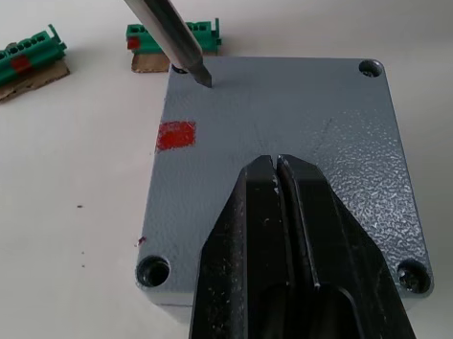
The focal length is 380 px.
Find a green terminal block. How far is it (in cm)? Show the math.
Position in the image: (34, 53)
Endpoints: (7, 46), (21, 75)
Apparent size = sqrt((21 - 7)**2 + (75 - 46)**2) = 32 px
True size ~ 1.5 cm
Depth = focal length * true size / apparent size = 380 * 1.5 / 32 = 17.8 cm
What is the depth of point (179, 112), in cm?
11.9
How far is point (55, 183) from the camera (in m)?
0.167
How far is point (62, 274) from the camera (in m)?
0.146
